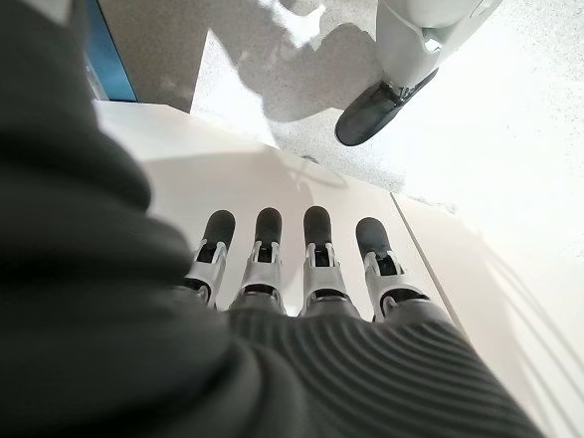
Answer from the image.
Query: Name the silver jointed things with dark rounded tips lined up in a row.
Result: Robotic fingers
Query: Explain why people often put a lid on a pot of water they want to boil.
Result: A lid traps heat and steam, so the water boils faster and less energy is wasted.
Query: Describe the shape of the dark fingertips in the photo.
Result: Rounded and elongated
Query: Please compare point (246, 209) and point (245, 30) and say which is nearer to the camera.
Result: point (246, 209)
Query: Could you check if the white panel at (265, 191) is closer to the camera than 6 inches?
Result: nope
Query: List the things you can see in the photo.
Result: There are robotic fingers with dark tips, dark ribbed material, a pale flat surface, a speckled grey surface, shadows and a bit of blue at the upper left.
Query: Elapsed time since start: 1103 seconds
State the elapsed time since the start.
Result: The elapsed time since the start is 1103 seconds.
